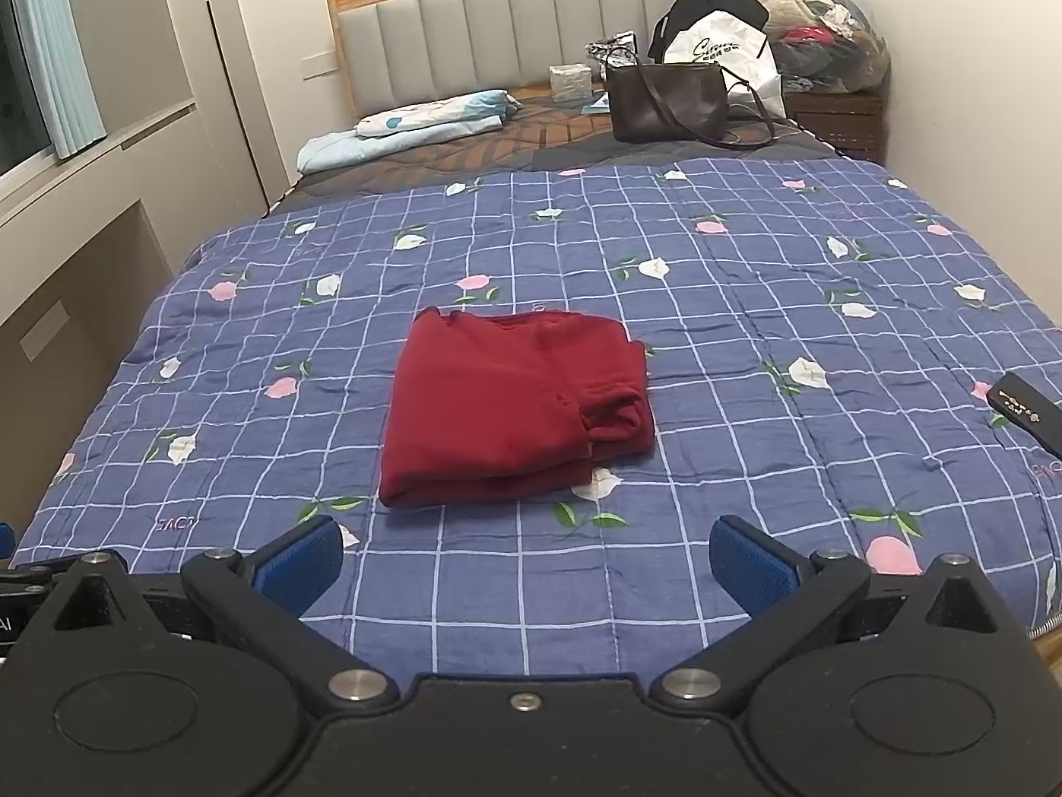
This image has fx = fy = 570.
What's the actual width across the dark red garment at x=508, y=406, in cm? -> ~24.9 centimetres
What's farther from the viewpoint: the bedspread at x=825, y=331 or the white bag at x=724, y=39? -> The white bag
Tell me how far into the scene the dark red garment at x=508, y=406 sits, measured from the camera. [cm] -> ~52.6 centimetres
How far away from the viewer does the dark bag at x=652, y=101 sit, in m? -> ~1.288 metres
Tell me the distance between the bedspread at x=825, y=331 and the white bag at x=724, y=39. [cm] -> ~128.0 centimetres
